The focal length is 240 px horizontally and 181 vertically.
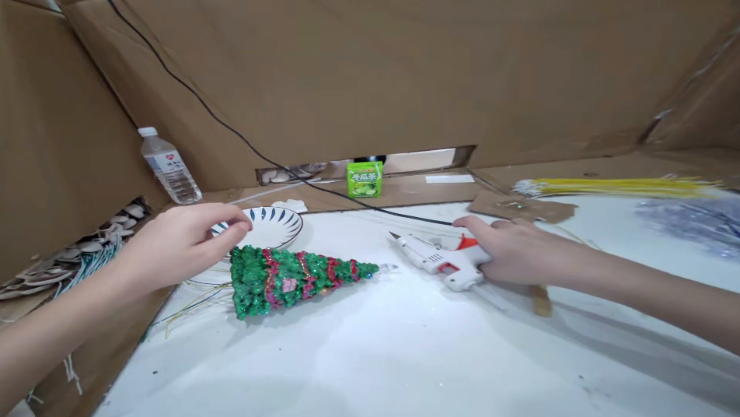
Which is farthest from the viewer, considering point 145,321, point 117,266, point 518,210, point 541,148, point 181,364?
point 541,148

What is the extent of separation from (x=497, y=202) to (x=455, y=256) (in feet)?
0.714

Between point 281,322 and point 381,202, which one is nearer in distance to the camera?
point 281,322

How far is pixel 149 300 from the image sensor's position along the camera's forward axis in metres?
0.231

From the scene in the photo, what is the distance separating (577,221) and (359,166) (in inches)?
13.17

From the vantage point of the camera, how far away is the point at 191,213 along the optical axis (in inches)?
6.51

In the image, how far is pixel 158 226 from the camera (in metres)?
0.153

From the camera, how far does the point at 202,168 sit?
0.528m

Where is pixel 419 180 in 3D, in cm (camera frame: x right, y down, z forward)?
(10.1, -7.7, 60.5)

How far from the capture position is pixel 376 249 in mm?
367

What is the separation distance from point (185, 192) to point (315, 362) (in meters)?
0.556

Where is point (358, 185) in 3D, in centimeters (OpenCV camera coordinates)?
(-2.5, -6.1, 50.9)

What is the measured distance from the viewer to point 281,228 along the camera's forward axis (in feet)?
1.318

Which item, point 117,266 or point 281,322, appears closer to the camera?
point 117,266

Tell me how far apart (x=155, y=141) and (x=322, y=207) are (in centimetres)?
38.8

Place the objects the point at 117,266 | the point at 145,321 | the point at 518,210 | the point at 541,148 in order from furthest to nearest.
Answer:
the point at 541,148 → the point at 518,210 → the point at 145,321 → the point at 117,266

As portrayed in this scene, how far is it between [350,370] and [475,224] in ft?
0.780

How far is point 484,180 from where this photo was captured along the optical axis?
1.957ft

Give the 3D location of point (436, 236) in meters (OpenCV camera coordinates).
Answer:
(0.093, 0.056, 0.396)

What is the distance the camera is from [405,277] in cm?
31.1

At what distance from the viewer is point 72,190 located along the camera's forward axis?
0.992ft

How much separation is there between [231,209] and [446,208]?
385 mm
